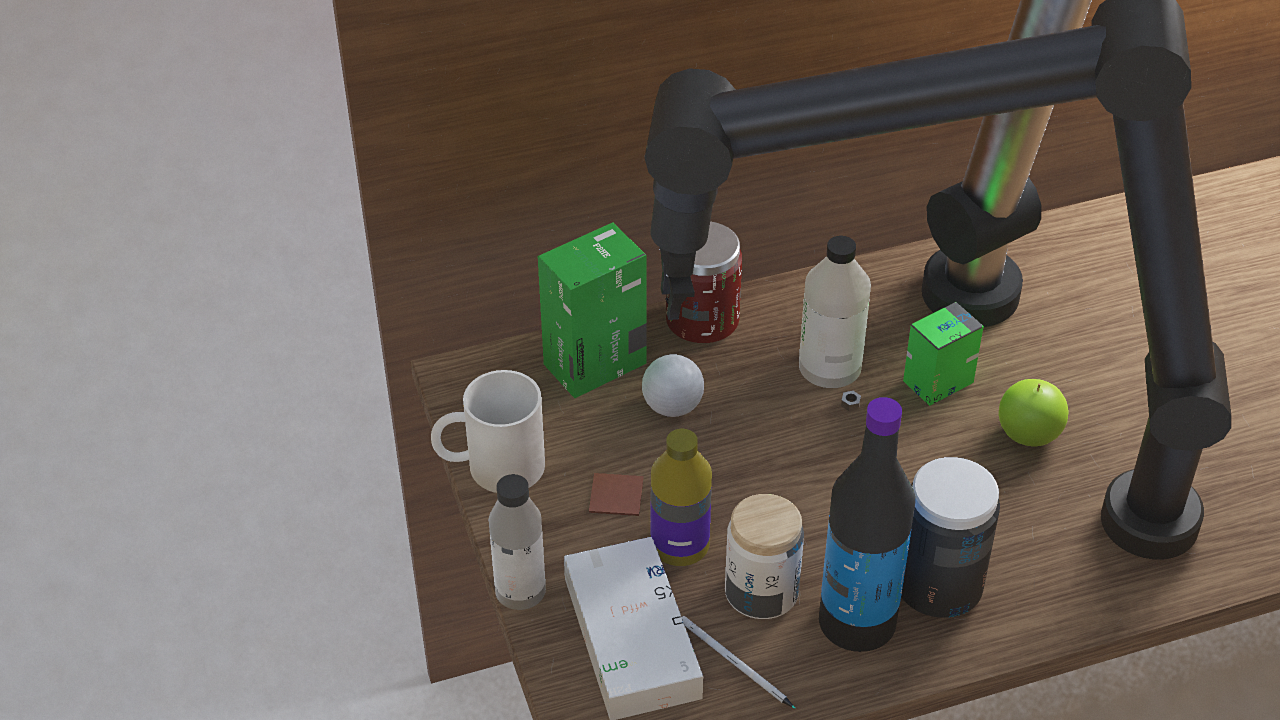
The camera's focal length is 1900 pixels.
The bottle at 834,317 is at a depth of 2.00 m.
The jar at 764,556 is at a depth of 1.79 m.
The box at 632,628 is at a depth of 1.81 m.
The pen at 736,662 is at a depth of 1.82 m.
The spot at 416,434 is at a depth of 2.39 m.
